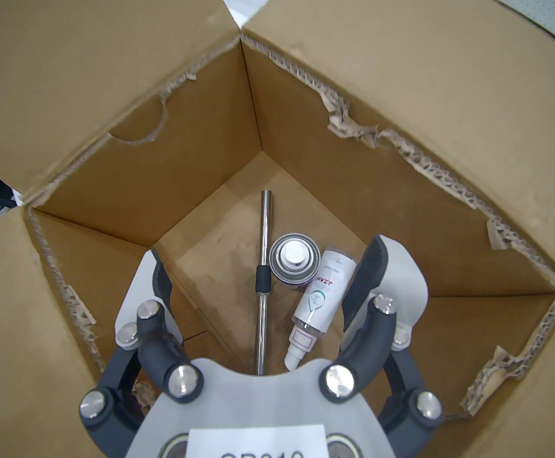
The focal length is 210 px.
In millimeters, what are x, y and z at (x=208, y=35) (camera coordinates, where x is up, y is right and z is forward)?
(168, -58, 171)

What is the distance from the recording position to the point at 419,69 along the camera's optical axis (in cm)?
13.0

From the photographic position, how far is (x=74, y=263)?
0.537 feet

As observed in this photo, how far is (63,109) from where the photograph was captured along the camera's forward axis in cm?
15.3

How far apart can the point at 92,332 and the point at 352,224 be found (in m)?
0.261

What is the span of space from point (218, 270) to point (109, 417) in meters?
0.221

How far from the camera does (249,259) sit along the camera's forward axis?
278mm

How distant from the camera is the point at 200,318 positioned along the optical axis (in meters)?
0.260

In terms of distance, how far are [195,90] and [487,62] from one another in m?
0.227

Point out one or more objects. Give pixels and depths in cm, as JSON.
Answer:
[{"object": "metal rod", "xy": [264, 243], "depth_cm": 27.2}, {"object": "white bottle", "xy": [319, 292], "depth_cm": 21.9}, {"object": "upright spray can", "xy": [294, 260], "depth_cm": 17.0}]

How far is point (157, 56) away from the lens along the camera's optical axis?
164 millimetres

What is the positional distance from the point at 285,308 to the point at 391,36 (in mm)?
275

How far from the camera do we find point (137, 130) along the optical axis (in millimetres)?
183

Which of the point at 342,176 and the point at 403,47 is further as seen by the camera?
the point at 342,176

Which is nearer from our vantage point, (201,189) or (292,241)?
(292,241)

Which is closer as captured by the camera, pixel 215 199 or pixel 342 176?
pixel 342 176

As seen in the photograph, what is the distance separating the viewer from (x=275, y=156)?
0.296 m

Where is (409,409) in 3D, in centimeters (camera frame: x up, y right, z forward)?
(-5.7, 4.3, 6.2)
